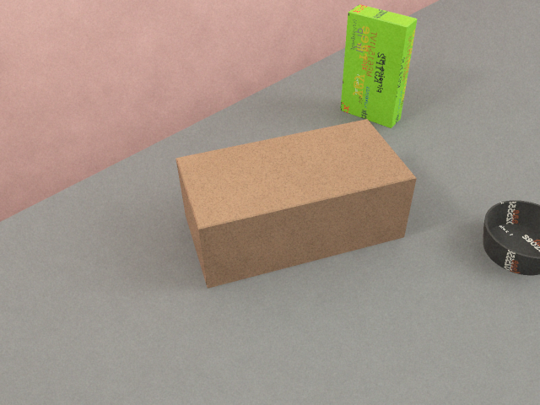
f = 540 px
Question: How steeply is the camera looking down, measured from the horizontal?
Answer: 42°

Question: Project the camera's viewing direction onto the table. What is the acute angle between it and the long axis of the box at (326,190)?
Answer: 73°

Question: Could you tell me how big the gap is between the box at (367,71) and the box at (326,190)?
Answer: 78 mm

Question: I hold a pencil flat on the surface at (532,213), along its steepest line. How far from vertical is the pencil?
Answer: 10°

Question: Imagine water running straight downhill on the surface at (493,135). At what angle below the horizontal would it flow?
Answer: 0°

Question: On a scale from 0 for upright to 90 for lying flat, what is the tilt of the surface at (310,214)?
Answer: 0°

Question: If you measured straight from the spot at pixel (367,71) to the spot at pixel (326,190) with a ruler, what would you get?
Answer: 177 mm

